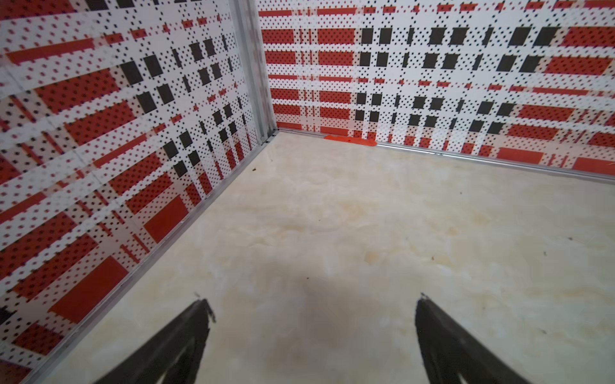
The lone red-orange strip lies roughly 42.1 cm from the fingertips.
